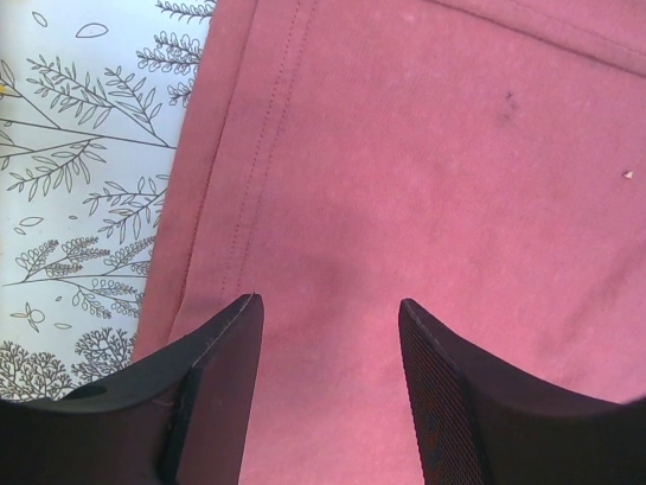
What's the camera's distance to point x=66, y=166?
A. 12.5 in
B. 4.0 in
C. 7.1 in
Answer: C
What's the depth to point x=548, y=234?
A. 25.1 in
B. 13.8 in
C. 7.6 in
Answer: C
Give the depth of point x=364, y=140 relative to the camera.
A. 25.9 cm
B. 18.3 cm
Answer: B
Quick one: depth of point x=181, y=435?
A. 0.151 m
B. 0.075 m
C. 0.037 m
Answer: B
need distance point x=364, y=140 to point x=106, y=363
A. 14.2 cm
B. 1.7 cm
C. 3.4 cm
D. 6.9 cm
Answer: A
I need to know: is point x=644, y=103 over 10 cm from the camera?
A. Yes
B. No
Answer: A
